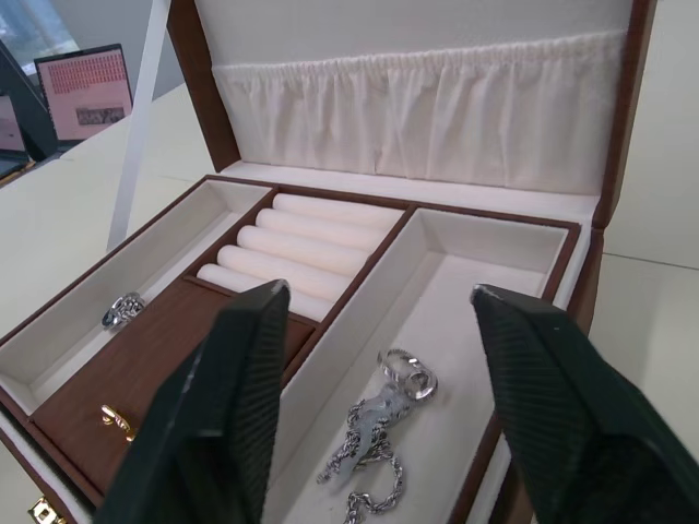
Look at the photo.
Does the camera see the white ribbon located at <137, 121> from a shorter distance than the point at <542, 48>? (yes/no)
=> No.
